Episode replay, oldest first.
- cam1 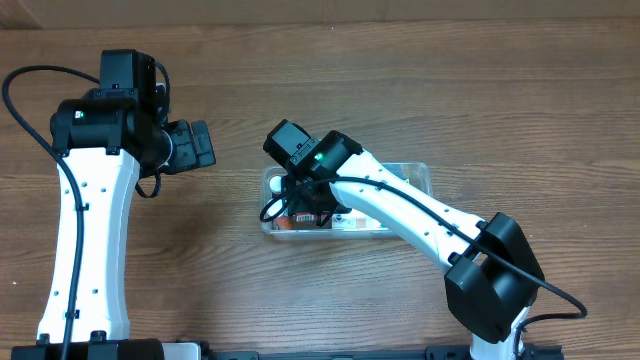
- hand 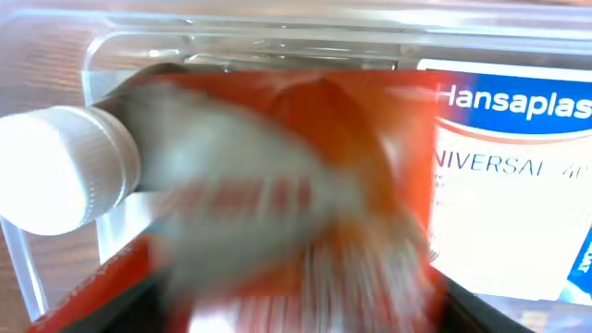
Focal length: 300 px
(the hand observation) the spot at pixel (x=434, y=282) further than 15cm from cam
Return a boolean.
False

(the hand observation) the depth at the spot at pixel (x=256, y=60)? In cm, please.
Approx. 16.7cm

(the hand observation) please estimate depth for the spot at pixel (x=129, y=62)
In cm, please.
Approx. 17.6cm

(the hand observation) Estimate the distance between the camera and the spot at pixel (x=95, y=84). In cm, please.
Approx. 18.2cm

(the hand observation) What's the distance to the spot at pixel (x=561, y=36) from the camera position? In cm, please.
Approx. 14.6cm

